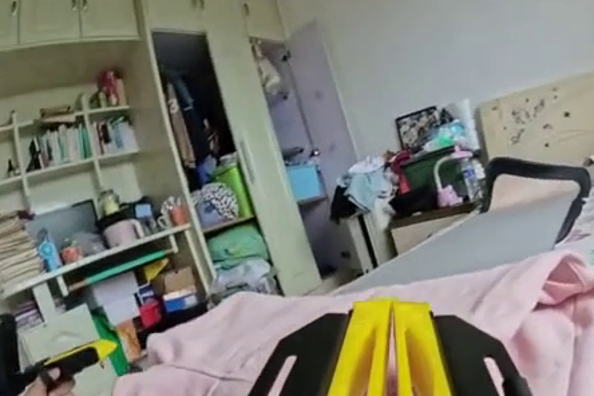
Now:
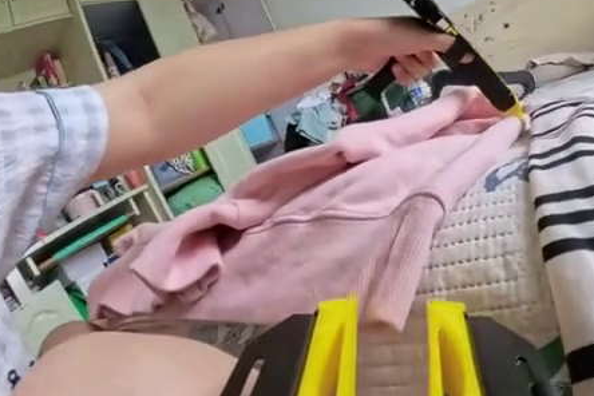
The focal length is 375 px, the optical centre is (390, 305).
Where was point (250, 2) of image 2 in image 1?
[316, 54]
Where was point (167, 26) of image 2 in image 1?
[233, 66]
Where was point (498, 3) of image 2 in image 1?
[561, 90]
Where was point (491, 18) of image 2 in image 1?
[552, 105]
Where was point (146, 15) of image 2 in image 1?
[213, 52]
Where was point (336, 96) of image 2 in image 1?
[389, 165]
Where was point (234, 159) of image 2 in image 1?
[279, 211]
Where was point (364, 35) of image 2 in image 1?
moved
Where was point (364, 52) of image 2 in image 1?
moved
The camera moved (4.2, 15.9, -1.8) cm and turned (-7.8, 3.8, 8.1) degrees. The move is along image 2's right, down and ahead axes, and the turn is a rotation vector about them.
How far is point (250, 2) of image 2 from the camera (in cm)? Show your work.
Match in image 1: (316, 54)
Lens distortion: too large to triangulate
Depth by eye: about 225.0 cm
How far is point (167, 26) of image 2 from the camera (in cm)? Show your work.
Match in image 1: (233, 66)
Lens distortion: too large to triangulate
Depth by eye: about 197.7 cm
